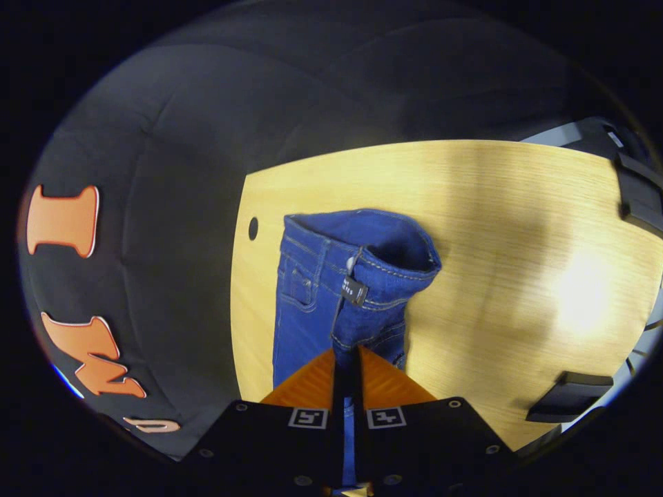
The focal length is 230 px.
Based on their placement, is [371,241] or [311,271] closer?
[371,241]

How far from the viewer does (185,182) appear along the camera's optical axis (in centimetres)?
41.7

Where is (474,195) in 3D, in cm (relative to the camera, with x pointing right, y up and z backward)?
(11.2, 4.9, -14.4)

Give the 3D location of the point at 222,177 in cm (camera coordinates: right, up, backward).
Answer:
(-27.3, 20.3, -48.1)

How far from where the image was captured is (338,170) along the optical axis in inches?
10.51

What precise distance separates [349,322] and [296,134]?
1.868 ft

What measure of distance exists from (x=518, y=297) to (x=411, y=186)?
14.2 cm

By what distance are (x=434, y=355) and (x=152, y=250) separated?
0.576 metres

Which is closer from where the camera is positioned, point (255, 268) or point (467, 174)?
point (467, 174)

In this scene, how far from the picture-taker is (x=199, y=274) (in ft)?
1.643

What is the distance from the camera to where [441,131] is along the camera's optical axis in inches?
22.35

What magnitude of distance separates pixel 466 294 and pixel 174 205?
56.6cm

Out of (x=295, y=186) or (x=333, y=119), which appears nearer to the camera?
(x=295, y=186)

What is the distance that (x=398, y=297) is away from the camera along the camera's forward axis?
5.60 inches

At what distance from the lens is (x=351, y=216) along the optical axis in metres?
0.233

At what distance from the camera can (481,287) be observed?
13.7 cm

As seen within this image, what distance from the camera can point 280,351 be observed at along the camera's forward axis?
32.8 cm
